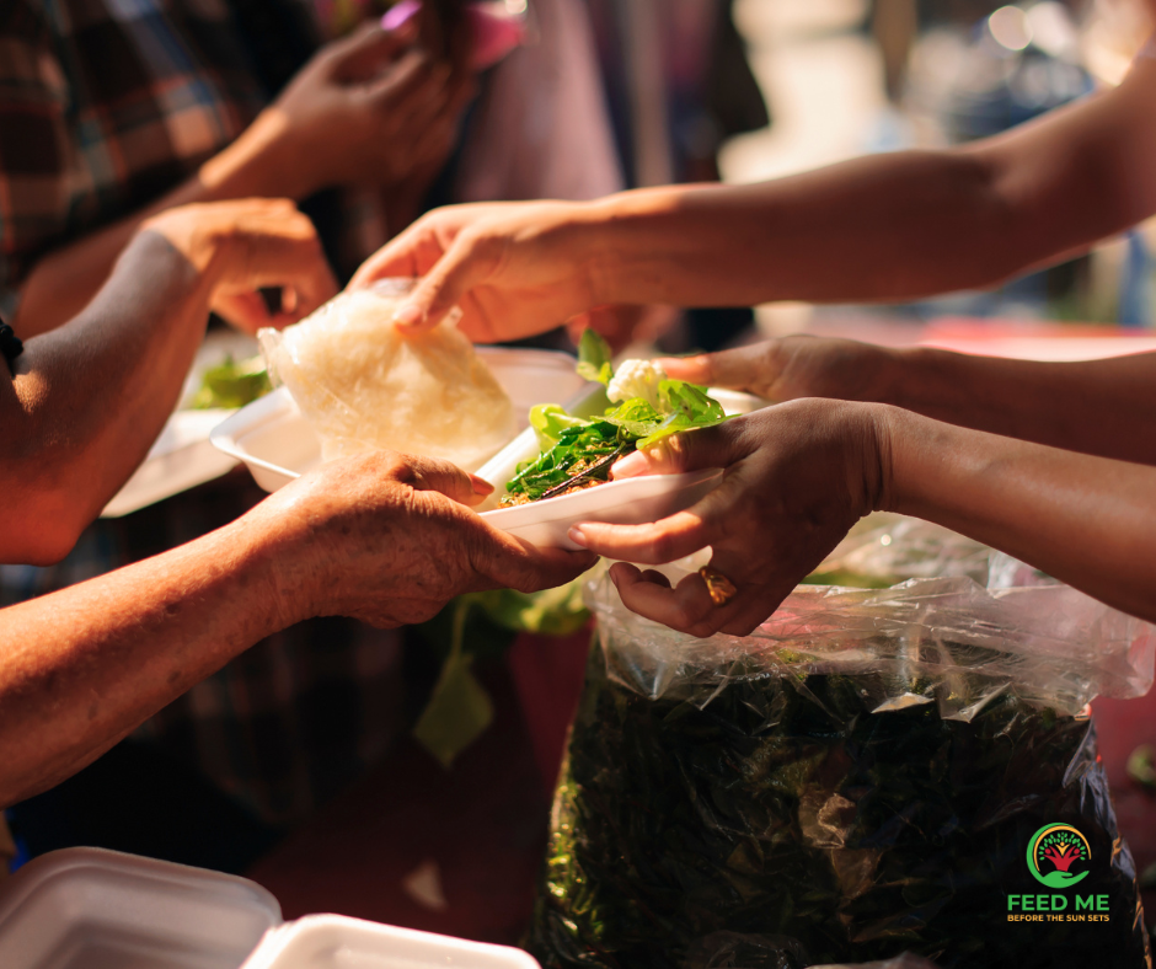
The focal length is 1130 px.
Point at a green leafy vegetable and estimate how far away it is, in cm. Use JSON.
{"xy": [606, 431], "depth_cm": 49.9}
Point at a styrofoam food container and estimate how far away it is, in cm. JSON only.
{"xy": [301, 446], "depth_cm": 60.2}
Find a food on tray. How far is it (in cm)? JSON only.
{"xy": [390, 383], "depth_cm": 56.6}
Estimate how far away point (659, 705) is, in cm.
50.0
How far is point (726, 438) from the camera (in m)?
0.467
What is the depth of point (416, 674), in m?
0.822
